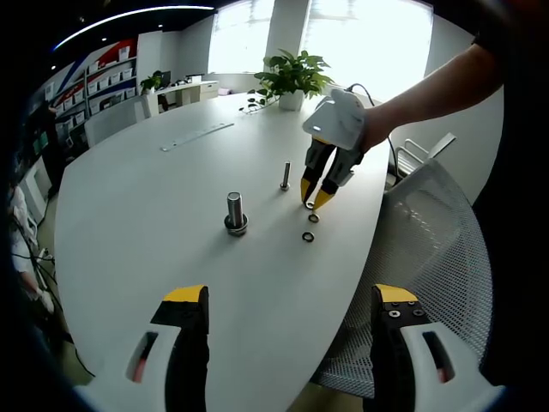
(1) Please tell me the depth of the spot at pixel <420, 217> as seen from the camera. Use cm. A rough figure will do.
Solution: 29cm
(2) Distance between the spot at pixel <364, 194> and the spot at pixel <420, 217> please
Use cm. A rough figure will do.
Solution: 15cm
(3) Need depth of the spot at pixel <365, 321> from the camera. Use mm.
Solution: 190mm
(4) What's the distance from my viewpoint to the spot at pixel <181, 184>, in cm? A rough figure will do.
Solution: 34cm
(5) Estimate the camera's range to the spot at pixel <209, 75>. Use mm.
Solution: 2987mm
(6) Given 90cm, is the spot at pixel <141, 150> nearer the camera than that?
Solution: yes
